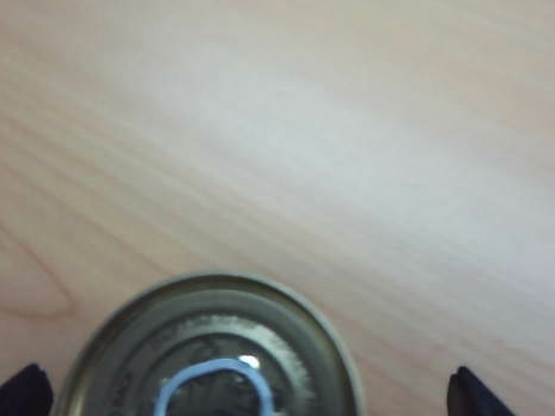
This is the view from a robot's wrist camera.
Is pixel 227,66 or pixel 325,298 the nearer one?
Answer:
pixel 325,298
Is pixel 25,6 or pixel 491,248 the nearer one?
Answer:
pixel 491,248
At what distance from the camera does pixel 79,322 appear?
Answer:
14.4 centimetres
How far off is pixel 306,221 from whoever took this picture?
Answer:
15.9 centimetres
Work out how far pixel 156,173 is from the camera's viewpoint.
Answer:
16.3 centimetres
